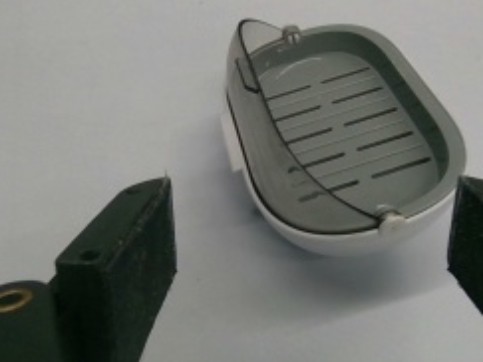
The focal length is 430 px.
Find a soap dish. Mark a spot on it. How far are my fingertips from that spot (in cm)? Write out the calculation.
Where the fingertips would meet: pixel (305, 209), depth ≈ 11.4 cm
Soap dish: pixel (346, 146), depth ≈ 19.3 cm
Forward = object depth - fingertip depth = 19.3 - 11.4 = 7.9 cm
Right of the fingertips ≈ 2.5 cm
Down from the fingertips ≈ -2.3 cm
Total distance = √(forward² + right² + down²) = √(7.9² + 2.5² + (-2.3)²) = 8.6 cm
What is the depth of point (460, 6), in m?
0.37
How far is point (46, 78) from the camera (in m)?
0.26
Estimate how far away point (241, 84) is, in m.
0.18
